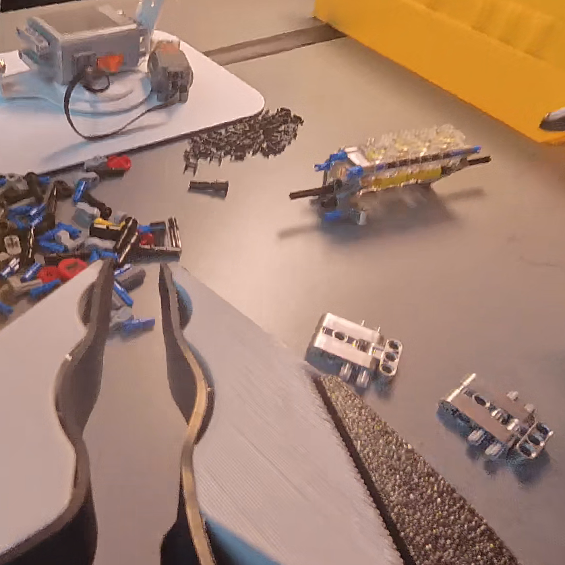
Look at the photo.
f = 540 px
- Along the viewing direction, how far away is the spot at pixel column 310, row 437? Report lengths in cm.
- Approximately 8.6 cm.
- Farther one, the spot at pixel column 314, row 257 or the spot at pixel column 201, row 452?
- The spot at pixel column 314, row 257.
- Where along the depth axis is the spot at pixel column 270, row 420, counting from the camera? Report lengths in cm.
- Approximately 8.8 cm.
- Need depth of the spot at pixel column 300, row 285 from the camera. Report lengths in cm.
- Approximately 30.3 cm.
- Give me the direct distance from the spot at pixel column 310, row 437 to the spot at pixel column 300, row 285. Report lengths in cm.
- Approximately 21.8 cm.
